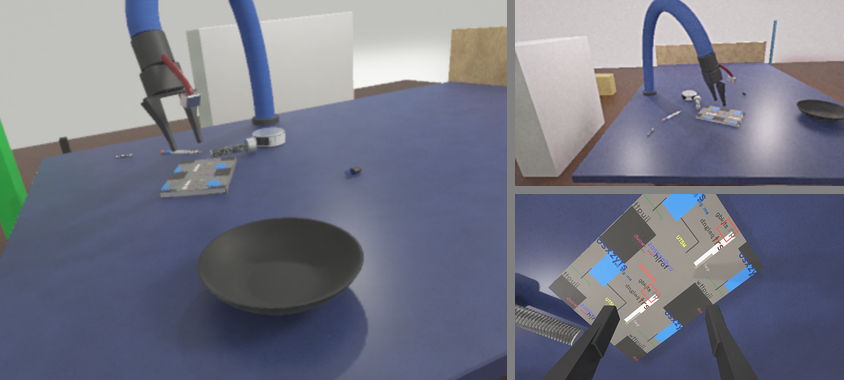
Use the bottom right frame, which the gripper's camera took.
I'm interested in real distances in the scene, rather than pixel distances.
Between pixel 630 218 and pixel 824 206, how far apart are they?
7.87 inches

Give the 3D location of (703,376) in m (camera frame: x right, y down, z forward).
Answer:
(0.034, 0.130, 0.202)

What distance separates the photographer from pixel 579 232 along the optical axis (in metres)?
0.147

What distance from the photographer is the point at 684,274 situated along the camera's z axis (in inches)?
5.89

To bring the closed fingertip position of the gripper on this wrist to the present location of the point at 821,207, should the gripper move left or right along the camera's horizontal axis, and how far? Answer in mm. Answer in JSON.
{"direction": "right", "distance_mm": 161}

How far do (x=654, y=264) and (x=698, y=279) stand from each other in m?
0.049

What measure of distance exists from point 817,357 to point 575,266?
0.333m

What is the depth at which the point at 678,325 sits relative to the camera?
0.166 meters

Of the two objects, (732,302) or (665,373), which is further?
(665,373)

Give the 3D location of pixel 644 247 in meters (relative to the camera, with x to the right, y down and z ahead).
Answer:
(-0.036, -0.041, 0.141)

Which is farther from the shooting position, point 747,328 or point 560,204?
point 747,328

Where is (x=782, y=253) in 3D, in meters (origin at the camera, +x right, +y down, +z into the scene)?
(0.117, -0.039, 0.158)

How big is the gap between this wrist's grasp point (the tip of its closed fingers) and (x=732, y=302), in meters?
0.109

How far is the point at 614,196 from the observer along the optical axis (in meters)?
0.139

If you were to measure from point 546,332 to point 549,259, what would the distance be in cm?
7.9

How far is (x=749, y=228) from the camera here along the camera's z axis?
0.150m

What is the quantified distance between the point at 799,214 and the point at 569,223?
24.3 centimetres

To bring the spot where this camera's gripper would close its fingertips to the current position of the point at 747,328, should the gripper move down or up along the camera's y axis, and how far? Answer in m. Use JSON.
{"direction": "down", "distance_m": 0.038}

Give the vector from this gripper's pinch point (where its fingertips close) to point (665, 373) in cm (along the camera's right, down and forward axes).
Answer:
(-0.8, 10.6, 10.4)

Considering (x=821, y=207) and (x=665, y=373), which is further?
(x=665, y=373)

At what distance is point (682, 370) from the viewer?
19.9 centimetres

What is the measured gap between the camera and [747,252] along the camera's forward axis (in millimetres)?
145

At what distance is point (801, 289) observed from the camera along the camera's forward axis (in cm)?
17.1

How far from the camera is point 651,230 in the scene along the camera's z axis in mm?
137
